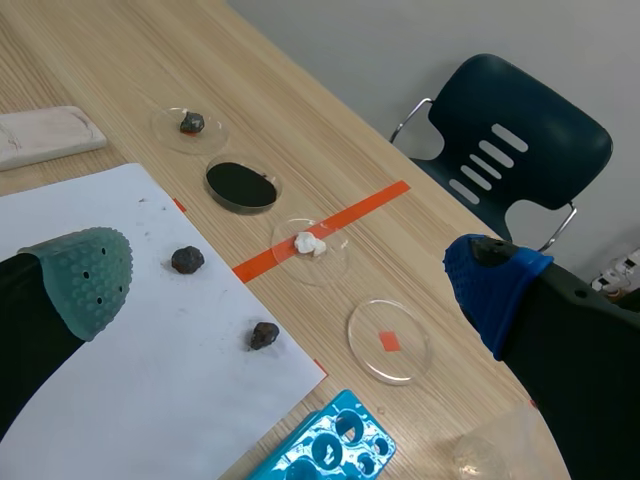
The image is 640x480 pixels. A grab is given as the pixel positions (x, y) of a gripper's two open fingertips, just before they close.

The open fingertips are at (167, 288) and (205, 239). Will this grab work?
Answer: Yes

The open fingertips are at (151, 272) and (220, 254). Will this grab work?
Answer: Yes

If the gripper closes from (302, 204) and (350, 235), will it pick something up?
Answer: No

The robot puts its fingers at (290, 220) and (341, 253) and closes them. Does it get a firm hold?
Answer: No

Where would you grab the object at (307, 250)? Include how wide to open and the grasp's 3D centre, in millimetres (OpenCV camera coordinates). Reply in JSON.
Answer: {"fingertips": [[282, 230], [334, 264]], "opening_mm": 68, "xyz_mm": [-19, 10, 430]}

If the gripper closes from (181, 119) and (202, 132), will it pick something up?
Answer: Yes

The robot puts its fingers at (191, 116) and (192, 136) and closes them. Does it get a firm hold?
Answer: Yes

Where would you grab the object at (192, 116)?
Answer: [[167, 132], [213, 119]]

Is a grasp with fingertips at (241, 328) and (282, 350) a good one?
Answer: Yes

